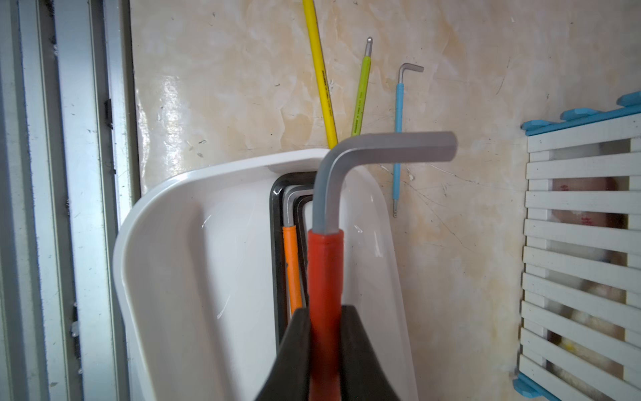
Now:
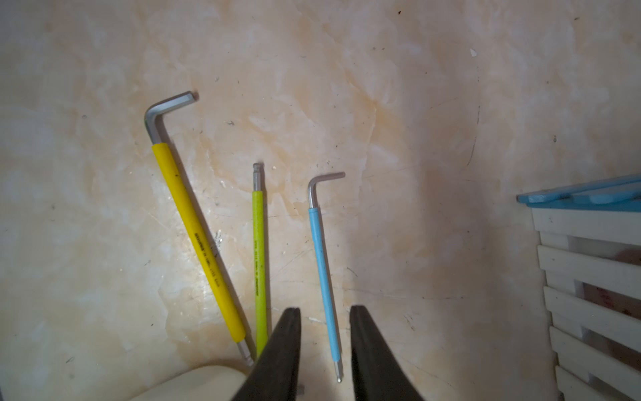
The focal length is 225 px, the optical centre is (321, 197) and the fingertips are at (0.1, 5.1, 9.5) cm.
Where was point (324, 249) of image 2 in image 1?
[401, 117]
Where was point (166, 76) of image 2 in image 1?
out of view
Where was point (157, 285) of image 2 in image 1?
[281, 105]
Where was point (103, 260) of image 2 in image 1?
[244, 70]
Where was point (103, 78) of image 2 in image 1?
out of view
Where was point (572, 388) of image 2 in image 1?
[534, 256]
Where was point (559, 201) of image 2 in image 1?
[548, 126]
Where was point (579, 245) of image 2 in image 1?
[555, 156]
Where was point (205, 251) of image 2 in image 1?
[325, 86]
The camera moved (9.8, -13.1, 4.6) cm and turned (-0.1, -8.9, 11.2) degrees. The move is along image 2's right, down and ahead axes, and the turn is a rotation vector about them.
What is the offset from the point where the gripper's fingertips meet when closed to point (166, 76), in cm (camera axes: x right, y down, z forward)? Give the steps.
In image 1: out of view, so can't triangulate
Depth by eye ≈ 16.2 cm
Right of the camera ≈ -11.2 cm
Down from the camera ≈ -8.2 cm
Offset = (right, down, depth) - fingertips = (-11.2, -8.2, 16.2) - (0.1, 5.1, 9.5) = (-11.3, -13.3, 6.7) cm
Between the fingers? no
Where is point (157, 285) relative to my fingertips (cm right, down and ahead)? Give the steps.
In image 1: (281, 105)
Lens distortion: small, but non-square pixels can throw off triangulation
Depth by eye ≈ 16.1 cm
Right of the camera ≈ -11.8 cm
Down from the camera ≈ 5.8 cm
Offset = (right, down, depth) - fingertips = (-11.8, 5.8, 16.1) - (0.1, 5.1, 9.5) = (-11.9, 0.7, 6.6) cm
Between the fingers? no
